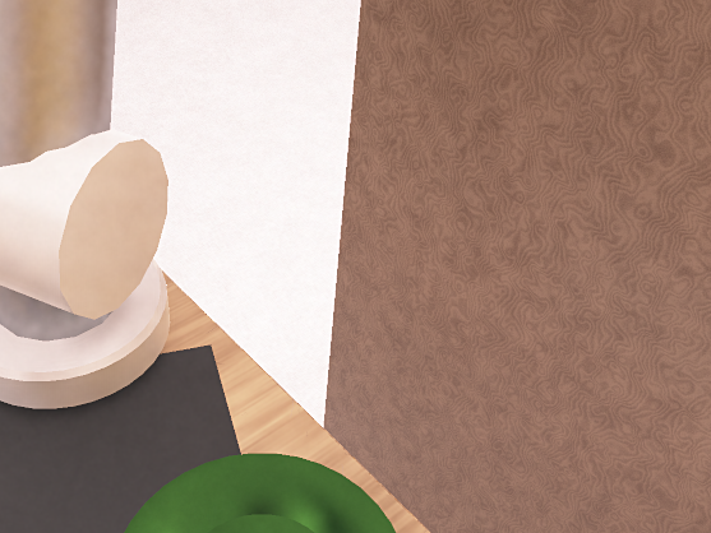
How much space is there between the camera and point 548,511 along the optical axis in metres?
0.847

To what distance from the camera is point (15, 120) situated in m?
0.427

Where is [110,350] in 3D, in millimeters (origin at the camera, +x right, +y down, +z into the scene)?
(-154, 52, 511)

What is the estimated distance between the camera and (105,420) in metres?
0.514

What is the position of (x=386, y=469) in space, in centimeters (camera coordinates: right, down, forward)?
(4.0, 26.5, 107.2)

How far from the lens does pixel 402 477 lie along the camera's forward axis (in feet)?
3.434

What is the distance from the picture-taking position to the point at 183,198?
6.094 ft

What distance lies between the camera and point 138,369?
0.532 m

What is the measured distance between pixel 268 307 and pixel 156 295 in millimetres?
1077

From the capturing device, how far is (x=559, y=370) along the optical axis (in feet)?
2.451

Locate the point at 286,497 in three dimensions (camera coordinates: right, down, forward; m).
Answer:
(-0.040, 0.134, 0.474)

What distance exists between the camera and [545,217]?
68.4 centimetres

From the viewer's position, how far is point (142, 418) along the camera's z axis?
20.34 inches

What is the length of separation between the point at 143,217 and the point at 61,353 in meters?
0.100
